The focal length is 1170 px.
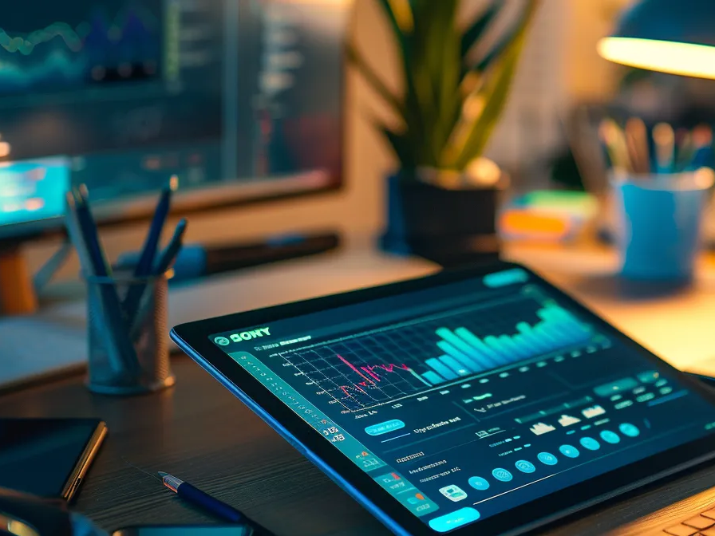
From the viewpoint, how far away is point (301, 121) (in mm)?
1338

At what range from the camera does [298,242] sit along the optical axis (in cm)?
143

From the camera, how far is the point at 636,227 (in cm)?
135

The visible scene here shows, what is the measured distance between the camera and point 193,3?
3.88 feet

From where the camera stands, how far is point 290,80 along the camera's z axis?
1.32 m

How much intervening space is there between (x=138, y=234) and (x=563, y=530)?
3.22ft

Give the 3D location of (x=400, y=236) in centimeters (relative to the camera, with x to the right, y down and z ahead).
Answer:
(5, -4, 145)

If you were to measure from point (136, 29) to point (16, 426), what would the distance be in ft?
1.50

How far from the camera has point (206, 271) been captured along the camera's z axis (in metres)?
1.30

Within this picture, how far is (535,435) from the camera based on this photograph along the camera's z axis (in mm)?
741

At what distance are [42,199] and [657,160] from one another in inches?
27.9

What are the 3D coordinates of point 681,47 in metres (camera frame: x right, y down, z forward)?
(0.35, -0.24, 1.26)

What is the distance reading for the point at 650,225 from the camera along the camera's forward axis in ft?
4.41

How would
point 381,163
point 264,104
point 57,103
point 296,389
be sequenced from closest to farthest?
1. point 296,389
2. point 57,103
3. point 264,104
4. point 381,163

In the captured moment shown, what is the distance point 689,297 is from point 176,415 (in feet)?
2.09

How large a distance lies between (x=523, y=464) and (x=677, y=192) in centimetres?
72

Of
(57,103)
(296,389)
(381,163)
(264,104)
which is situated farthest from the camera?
(381,163)

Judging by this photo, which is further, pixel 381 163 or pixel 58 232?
pixel 381 163

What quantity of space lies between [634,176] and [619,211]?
0.06 metres

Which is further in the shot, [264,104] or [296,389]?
[264,104]

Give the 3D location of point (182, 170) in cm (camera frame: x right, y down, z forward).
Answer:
(-18, -10, 121)

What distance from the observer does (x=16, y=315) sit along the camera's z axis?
1.16 metres
